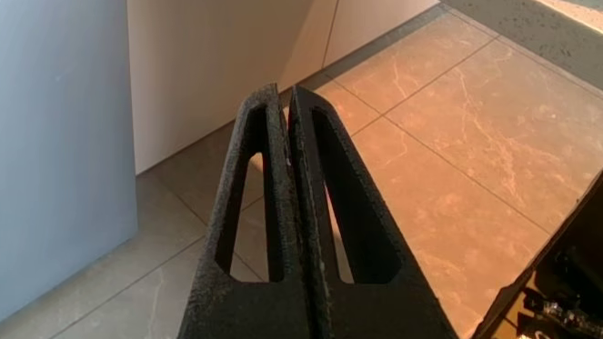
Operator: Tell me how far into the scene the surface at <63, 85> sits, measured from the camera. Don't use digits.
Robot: seventy-nine centimetres
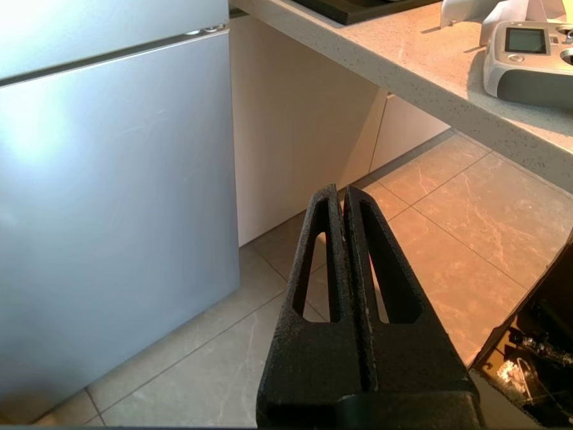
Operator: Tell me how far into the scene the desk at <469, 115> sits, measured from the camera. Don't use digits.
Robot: forty-six centimetres
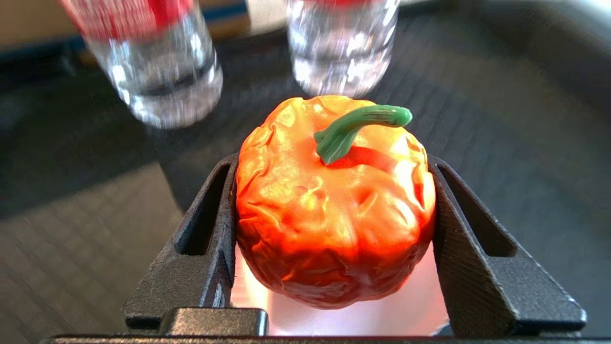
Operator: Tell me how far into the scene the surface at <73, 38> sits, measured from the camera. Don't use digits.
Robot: twenty-six centimetres
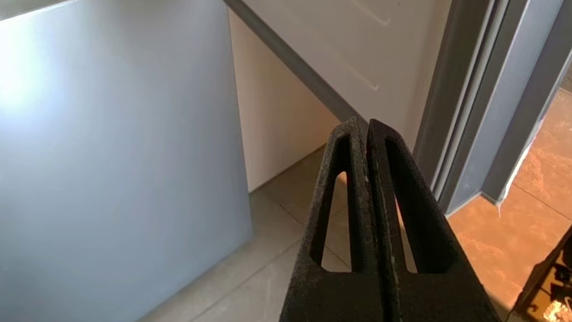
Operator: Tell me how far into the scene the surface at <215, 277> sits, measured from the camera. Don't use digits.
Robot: one hundred seventeen centimetres
